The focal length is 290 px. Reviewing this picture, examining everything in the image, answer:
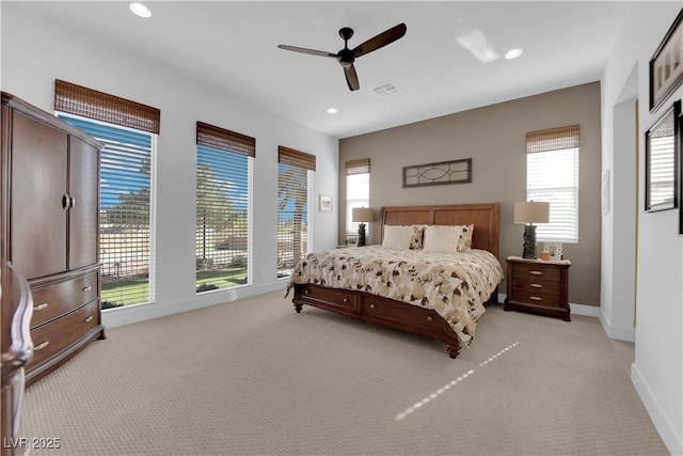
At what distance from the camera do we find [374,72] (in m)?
3.49

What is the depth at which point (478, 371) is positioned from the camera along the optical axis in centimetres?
226

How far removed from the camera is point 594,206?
3.65m

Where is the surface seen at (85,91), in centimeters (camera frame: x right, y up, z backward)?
(-251, 134, -289)

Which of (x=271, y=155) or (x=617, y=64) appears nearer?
(x=617, y=64)

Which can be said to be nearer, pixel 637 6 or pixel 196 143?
pixel 637 6

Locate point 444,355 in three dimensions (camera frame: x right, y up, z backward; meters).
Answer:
(0.89, -1.09, -2.53)

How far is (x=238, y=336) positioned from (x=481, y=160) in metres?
4.09

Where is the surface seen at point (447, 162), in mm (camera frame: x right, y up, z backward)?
(1720, 1054, -4762)

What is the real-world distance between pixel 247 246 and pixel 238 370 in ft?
8.18

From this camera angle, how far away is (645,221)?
1946 mm

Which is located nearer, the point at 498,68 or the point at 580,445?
the point at 580,445

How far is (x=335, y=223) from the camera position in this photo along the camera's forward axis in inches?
241

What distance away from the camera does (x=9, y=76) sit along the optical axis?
2.45 meters

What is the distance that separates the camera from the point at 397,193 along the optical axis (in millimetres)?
5336

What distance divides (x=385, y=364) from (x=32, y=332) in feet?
8.22

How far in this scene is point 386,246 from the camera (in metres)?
4.59

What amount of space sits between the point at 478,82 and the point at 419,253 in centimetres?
228

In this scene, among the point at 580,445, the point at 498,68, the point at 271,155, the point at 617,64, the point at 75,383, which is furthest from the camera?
the point at 271,155

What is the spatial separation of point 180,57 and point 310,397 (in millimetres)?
3612

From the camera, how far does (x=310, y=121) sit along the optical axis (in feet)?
16.9

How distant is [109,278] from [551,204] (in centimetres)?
546

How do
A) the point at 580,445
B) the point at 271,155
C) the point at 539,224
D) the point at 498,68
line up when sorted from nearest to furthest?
the point at 580,445 < the point at 498,68 < the point at 539,224 < the point at 271,155
